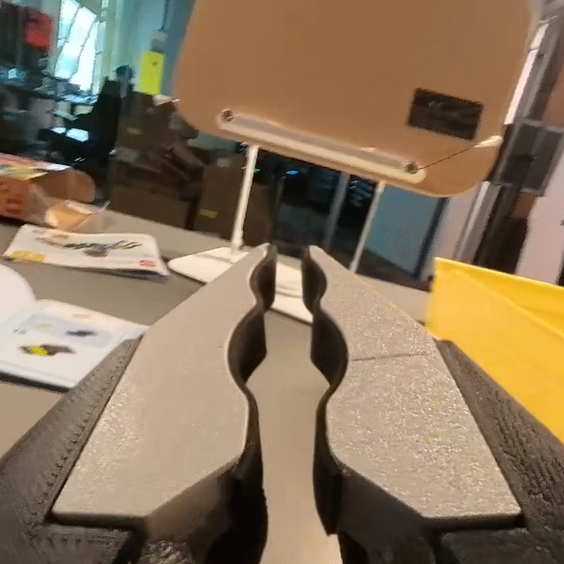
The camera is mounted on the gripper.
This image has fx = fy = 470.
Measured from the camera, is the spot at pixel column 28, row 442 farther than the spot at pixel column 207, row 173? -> no
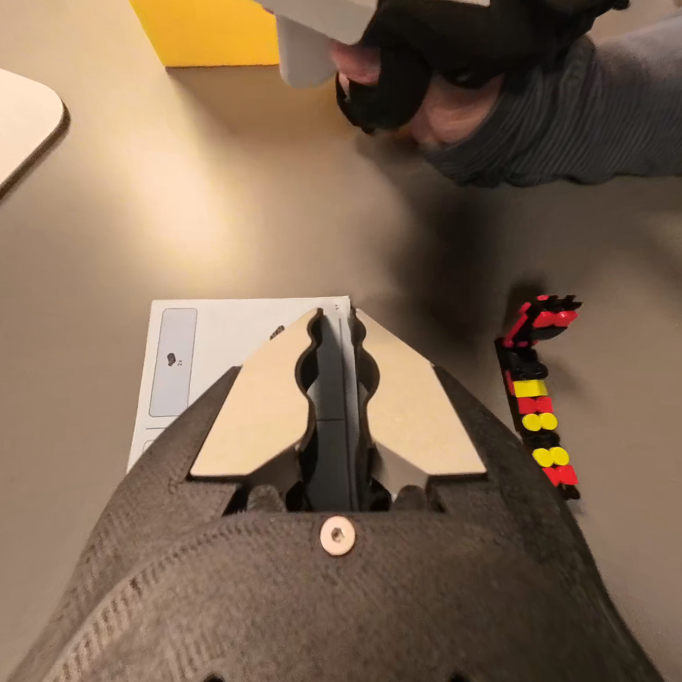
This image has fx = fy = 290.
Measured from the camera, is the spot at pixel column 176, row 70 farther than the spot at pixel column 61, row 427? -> yes
